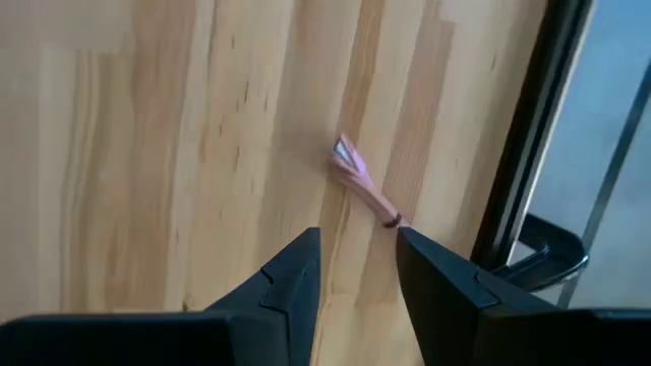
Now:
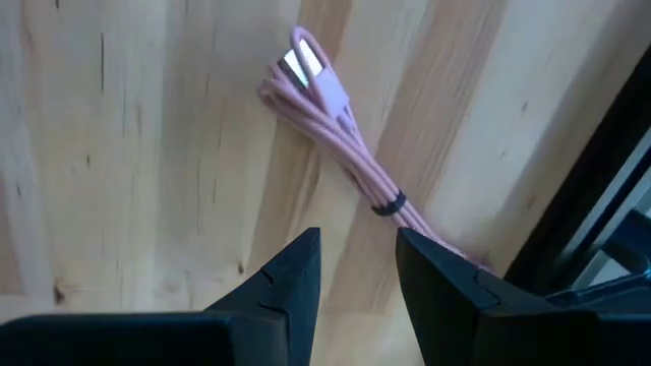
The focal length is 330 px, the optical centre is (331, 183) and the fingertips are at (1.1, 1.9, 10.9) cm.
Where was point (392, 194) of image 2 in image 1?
[393, 214]
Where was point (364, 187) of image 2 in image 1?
[377, 210]
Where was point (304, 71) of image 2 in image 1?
[347, 152]
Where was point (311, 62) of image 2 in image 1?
[348, 148]
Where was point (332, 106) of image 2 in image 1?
[361, 168]
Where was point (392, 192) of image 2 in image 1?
[393, 212]
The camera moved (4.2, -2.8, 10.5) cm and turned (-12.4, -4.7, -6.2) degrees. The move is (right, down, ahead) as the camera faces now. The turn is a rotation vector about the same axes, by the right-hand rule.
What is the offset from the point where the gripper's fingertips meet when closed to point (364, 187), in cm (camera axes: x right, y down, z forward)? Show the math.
Match in image 1: (377, 210)
Lens distortion: small
Corrected for the turn = (377, 210) rotated by (12.4, 4.7, 6.2) degrees = (406, 145)
Shift in x = 406 - 364 = 42 px
Pixels from centre = 406 - 331 = 75 px
Depth = (focal length * move right - pixels from centre * move ahead) / shift = (330 * 4.2 - 75 * 10.5) / 42 = (1386 - 787.5) / 42 = 598.5 / 42 = 14.2 cm
Right of the camera = (x - centre x) * depth / focal length = (364 - 331) * 14.2 / 330 = 1.4 cm
Down from the camera = (y - centre y) * depth / focal length = (187 - 183) * 14.2 / 330 = 0.2 cm
From the fingertips = (right, down, depth) - fingertips = (1.4, 0.2, 14.2) - (1.1, 1.9, 10.9) = (0.3, -1.7, 3.3) cm
Between the fingers? no
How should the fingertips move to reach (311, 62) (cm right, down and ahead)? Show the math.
Match in image 1: (348, 148)
Lens distortion: small
Corrected for the turn = (348, 148) rotated by (12.4, 4.7, 6.2) degrees = (385, 76)
Shift in x = 385 - 311 = 74 px
Pixels from centre = 385 - 331 = 54 px
Depth = (focal length * move right - pixels from centre * move ahead) / shift = (330 * 4.2 - 54 * 10.5) / 74 = (1386 - 567) / 74 = 819 / 74 = 11.1 cm
Right of the camera = (x - centre x) * depth / focal length = (311 - 331) * 11.1 / 330 = -0.7 cm
Down from the camera = (y - centre y) * depth / focal length = (62 - 183) * 11.1 / 330 = -4.1 cm
From the fingertips = (right, down, depth) - fingertips = (-0.7, -4.1, 11.1) - (1.1, 1.9, 10.9) = (-1.8, -6.0, 0.2) cm
Between the fingers? no
